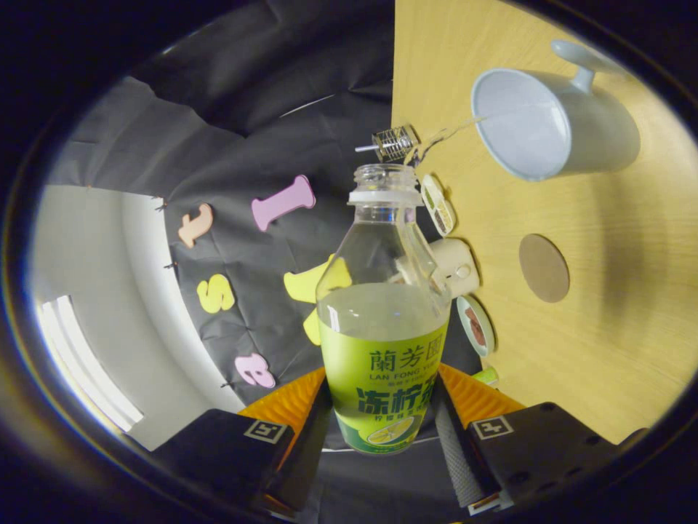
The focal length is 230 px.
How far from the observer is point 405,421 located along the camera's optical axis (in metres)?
0.095

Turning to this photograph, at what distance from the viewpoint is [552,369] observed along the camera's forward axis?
0.254 meters

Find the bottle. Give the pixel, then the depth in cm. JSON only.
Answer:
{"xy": [382, 321], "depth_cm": 8.3}

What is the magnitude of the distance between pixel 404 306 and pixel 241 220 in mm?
1001

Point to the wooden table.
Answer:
[638,290]

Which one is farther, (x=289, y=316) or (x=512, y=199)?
(x=289, y=316)

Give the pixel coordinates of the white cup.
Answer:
[555, 121]

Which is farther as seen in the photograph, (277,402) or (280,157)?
(280,157)

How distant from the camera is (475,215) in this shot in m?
0.445

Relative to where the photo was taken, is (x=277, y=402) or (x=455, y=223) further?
(x=455, y=223)

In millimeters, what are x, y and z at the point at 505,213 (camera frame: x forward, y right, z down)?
(321, 259, -97)

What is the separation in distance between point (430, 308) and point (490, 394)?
62 millimetres

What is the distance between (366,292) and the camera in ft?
0.284

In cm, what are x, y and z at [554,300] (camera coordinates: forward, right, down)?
(24.0, 29.8, 6.6)

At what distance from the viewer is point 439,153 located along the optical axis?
0.490m

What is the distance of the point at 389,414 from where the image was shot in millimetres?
91

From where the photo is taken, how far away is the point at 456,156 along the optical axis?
406mm

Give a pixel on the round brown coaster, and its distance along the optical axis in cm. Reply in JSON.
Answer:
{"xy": [543, 266], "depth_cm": 25.5}

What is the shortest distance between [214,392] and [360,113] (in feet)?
6.570

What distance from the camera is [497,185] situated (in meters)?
0.307

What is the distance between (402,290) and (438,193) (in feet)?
1.773
